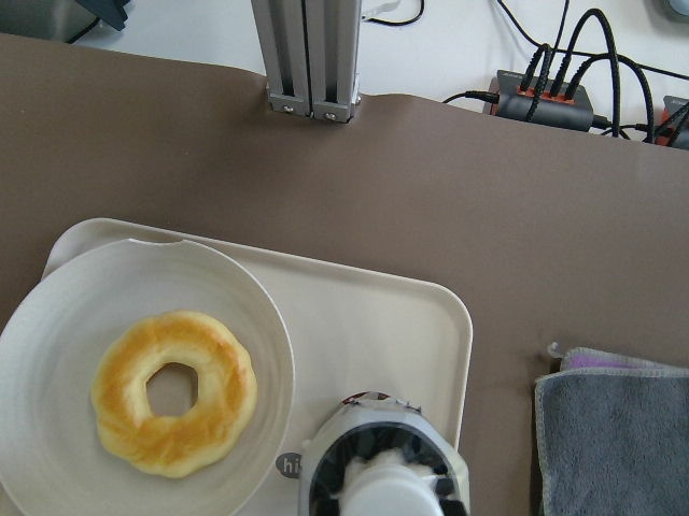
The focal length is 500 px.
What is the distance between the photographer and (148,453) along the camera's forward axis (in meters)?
0.308

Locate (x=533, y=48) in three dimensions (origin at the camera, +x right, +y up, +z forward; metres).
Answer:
(0.203, 0.225, 0.539)

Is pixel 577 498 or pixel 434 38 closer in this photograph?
pixel 577 498

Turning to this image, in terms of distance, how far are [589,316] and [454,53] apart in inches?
12.46

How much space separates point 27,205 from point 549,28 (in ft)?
1.764

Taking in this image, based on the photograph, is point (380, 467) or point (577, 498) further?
point (577, 498)

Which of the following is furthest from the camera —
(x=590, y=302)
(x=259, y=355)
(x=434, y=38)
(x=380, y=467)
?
(x=434, y=38)

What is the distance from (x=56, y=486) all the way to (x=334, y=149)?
302mm

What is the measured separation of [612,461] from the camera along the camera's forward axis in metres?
0.337

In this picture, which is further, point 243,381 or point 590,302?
point 590,302

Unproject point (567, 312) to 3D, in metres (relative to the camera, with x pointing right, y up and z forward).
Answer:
(0.163, -0.041, 0.367)

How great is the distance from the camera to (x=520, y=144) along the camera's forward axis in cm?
39.7

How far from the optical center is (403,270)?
0.371 metres

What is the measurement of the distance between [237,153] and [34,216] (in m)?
0.159

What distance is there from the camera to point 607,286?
372 mm

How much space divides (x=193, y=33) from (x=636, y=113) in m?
0.475

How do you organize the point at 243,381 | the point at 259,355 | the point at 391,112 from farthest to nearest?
the point at 391,112 > the point at 259,355 > the point at 243,381

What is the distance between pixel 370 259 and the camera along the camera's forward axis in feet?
1.221

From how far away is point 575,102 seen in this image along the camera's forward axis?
1.617 ft

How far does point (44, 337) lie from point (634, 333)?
418 mm

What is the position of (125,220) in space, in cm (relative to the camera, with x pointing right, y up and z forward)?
(-16.6, 2.7, 37.5)

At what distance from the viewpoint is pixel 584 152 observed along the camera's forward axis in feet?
1.301

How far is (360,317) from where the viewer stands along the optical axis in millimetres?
361
